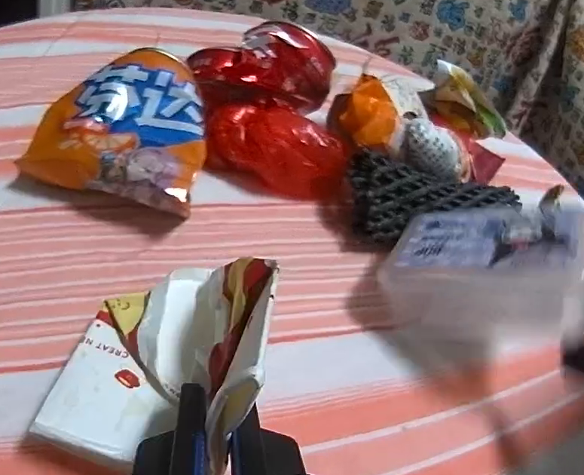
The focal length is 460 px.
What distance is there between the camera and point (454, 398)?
181mm

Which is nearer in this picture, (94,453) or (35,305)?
(94,453)

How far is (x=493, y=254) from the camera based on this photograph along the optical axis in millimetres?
147

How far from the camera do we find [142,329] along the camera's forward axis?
0.441 feet

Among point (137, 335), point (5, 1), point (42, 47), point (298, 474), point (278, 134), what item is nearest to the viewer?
point (298, 474)

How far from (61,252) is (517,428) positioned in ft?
0.696

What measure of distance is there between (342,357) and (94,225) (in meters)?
0.118

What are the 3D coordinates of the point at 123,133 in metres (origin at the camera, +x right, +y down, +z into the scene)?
(-0.070, -0.045, 0.185)

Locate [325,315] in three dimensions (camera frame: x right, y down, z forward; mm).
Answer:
(14, 32, 192)

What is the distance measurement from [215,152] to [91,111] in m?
0.068

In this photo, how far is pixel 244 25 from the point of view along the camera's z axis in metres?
0.451

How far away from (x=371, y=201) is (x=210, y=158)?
0.085m

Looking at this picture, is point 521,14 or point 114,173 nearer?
point 114,173

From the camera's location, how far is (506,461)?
16.5 centimetres

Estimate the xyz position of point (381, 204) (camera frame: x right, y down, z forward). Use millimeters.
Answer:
(42, -16, 215)

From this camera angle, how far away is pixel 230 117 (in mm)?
231

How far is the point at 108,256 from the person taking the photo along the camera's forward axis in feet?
0.587

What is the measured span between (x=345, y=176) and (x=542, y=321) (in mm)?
130

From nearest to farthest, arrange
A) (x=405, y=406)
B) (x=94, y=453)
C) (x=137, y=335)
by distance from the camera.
(x=94, y=453) → (x=137, y=335) → (x=405, y=406)

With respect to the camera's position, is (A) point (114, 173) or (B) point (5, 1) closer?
(A) point (114, 173)

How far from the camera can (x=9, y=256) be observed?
16.3cm

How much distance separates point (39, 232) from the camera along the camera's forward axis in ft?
0.579

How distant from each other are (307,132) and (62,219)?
0.405 feet
